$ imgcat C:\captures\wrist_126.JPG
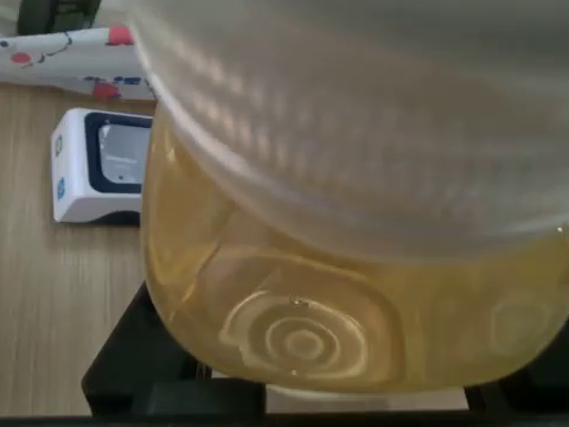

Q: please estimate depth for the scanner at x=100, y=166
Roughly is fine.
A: That's 34 cm.
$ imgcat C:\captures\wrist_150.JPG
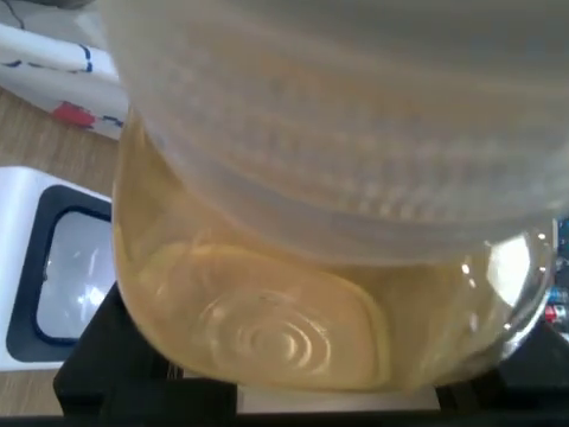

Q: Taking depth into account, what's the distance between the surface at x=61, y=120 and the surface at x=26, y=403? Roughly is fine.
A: Best guess: 18 cm.
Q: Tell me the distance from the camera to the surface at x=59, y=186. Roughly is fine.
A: It's roughly 19 cm from the lens.
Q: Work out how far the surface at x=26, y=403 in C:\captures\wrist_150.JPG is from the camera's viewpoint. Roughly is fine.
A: Roughly 21 cm.
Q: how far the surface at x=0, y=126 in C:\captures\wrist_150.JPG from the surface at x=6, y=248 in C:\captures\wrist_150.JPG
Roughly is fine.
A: 9 cm
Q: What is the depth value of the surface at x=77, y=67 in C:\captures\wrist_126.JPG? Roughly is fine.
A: Its depth is about 35 cm.
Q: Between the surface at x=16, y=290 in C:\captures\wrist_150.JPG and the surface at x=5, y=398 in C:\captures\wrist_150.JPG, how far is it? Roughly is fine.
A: ~9 cm
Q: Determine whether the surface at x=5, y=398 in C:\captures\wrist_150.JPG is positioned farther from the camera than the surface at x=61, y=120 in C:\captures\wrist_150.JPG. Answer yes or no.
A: no
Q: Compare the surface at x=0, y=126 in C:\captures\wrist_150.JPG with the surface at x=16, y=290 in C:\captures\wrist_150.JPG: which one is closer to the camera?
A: Should be the surface at x=16, y=290 in C:\captures\wrist_150.JPG.
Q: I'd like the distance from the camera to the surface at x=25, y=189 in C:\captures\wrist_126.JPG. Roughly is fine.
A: Close to 35 cm.
